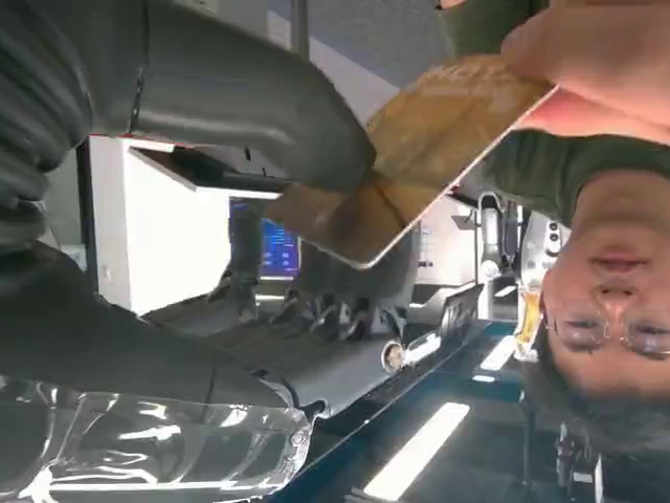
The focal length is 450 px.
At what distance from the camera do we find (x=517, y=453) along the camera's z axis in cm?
292.5

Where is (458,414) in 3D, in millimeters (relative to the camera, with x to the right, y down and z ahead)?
(866, 1144, 3127)

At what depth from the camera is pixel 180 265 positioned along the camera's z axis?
3.45m

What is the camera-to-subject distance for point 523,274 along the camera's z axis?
5.638ft

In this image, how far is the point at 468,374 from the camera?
3920mm

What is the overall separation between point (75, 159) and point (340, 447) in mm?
2631

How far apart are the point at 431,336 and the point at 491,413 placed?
109.2cm

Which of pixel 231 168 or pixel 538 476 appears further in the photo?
pixel 538 476

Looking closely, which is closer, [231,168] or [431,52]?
[231,168]

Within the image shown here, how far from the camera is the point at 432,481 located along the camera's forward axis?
2646 millimetres

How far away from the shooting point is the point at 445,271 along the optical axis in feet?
19.70

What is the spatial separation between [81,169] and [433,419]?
9.751 ft

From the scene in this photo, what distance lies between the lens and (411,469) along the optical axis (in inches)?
99.13

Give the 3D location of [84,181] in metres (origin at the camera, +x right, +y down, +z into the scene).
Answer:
(-1.733, -0.483, 3.224)

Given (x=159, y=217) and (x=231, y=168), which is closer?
(x=231, y=168)

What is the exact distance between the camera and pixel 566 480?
1.61m

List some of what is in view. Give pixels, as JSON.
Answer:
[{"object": "yellowish card", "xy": [408, 157]}]

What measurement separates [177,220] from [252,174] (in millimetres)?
2347
